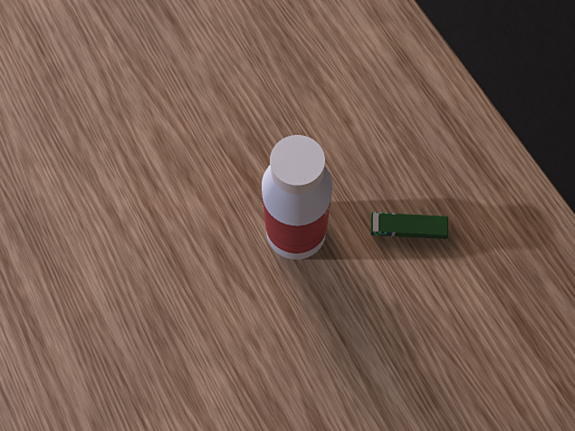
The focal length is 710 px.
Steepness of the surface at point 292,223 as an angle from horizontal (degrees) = 89°
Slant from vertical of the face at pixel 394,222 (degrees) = 90°
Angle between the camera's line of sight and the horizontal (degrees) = 70°
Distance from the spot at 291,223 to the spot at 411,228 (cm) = 11 cm
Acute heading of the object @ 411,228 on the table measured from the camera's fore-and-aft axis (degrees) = 86°
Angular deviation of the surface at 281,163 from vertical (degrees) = 90°
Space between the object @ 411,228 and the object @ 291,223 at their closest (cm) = 3 cm
